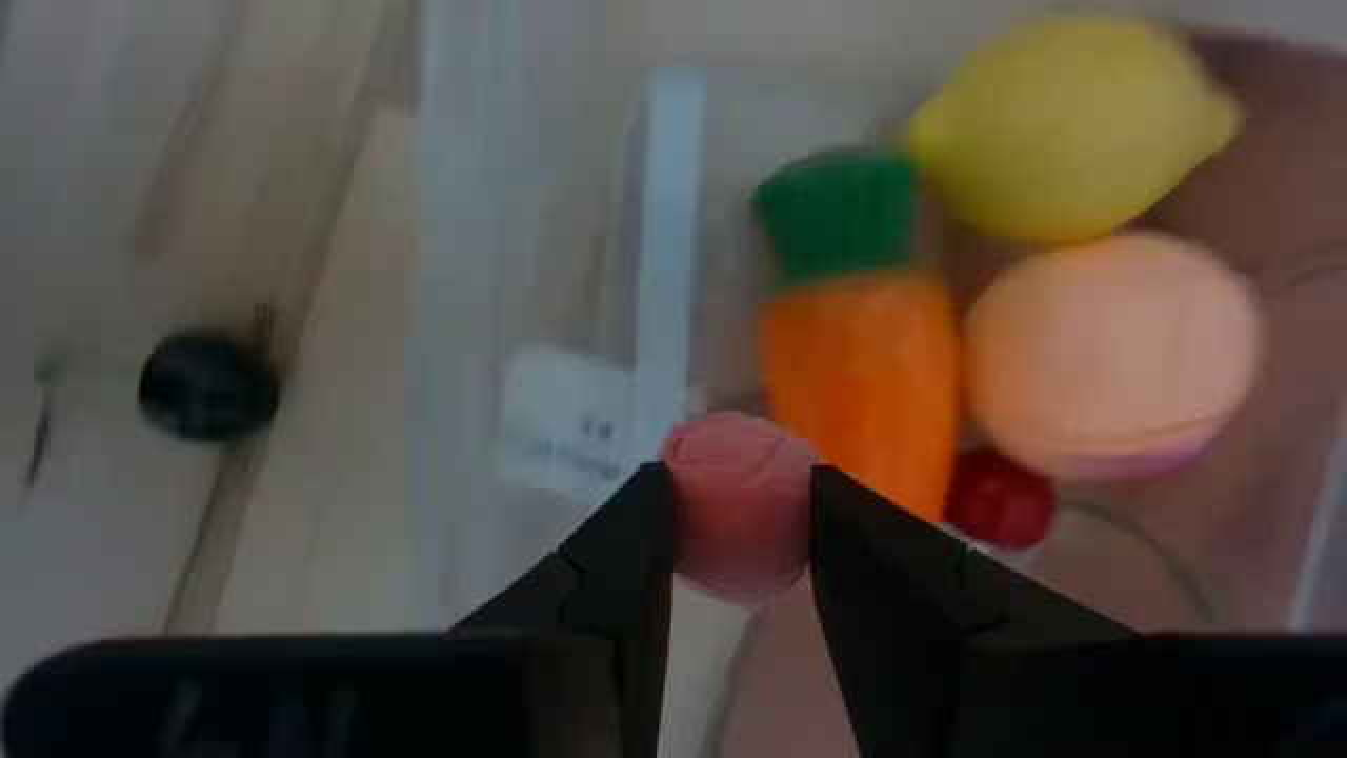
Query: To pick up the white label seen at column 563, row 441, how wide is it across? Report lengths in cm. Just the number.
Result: 3
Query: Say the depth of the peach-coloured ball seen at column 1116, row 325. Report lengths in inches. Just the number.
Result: 5
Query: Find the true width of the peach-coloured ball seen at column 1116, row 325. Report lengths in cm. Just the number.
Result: 6
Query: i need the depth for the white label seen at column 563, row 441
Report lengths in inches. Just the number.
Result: 7
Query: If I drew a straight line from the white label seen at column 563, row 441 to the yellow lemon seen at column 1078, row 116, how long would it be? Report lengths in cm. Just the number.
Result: 13
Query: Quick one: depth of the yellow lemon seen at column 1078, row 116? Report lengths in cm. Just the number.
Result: 12
